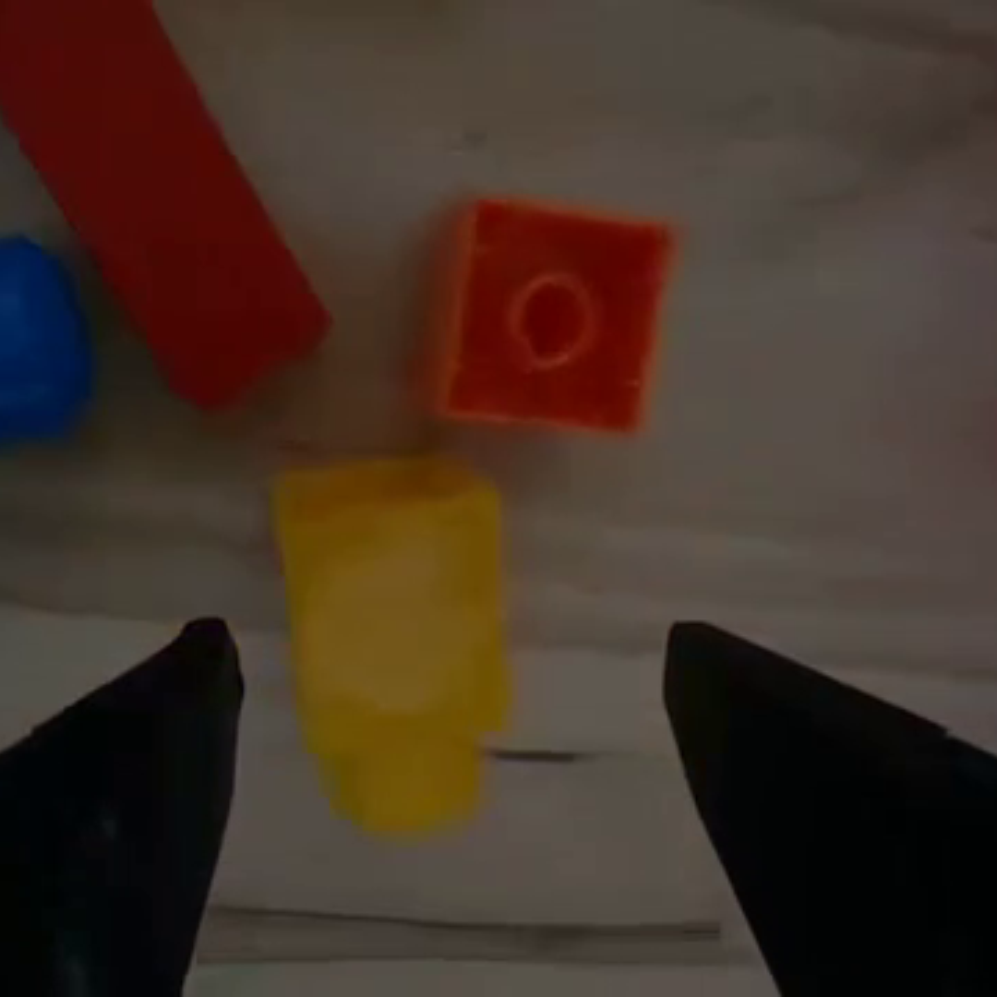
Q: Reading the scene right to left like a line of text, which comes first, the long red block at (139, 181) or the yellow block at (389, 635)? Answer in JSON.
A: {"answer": "the yellow block"}
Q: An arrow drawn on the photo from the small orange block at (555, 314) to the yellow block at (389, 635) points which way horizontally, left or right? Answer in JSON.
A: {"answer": "left"}
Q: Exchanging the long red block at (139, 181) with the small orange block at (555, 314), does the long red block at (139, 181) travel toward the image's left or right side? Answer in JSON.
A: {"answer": "right"}
